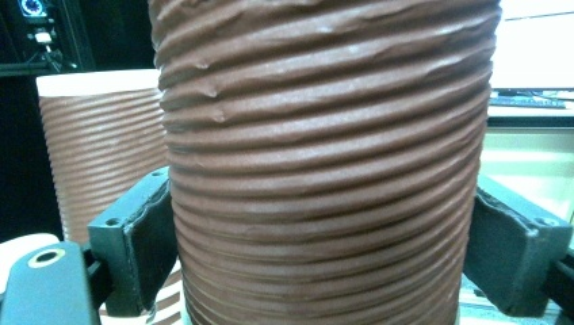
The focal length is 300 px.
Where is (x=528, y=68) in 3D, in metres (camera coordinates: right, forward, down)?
(1.306, 1.574, -0.506)

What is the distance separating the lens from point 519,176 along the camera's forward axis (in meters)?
1.423

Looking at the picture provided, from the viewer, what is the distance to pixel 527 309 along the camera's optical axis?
69mm

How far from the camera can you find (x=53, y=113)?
0.154 metres

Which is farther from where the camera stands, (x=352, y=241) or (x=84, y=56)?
(x=84, y=56)

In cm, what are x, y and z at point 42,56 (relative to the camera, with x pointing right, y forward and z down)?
(-89.7, 107.6, -39.0)

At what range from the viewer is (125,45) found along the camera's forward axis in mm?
1204

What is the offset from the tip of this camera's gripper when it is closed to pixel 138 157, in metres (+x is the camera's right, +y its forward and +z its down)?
(-0.089, 0.047, -0.009)

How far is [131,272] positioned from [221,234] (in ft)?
0.089

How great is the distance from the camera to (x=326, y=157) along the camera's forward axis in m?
0.048

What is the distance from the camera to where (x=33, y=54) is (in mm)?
1058

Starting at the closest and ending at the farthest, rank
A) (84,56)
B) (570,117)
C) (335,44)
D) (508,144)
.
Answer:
(335,44) → (570,117) → (84,56) → (508,144)

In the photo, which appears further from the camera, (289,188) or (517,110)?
(517,110)

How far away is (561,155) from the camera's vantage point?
135.2 cm

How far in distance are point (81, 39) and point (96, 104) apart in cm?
127.6

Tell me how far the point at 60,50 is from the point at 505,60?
6.941 feet

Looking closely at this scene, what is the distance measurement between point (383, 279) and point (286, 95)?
3.8cm

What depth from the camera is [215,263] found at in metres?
0.059

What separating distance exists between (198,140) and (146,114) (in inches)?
4.95

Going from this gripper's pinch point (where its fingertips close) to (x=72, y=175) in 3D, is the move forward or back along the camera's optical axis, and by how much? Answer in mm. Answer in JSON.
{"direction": "forward", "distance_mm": 44}

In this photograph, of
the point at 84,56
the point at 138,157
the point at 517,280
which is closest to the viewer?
the point at 517,280

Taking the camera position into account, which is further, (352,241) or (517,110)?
(517,110)

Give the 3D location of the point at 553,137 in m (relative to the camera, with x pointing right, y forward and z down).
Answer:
(1.222, 1.339, -0.113)

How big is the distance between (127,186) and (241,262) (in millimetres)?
127

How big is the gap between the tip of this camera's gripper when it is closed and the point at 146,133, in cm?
10.1

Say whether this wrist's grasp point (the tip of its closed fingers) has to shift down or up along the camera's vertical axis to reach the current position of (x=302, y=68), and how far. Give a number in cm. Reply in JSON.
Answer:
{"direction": "up", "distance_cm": 2.1}

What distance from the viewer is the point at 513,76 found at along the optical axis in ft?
5.266
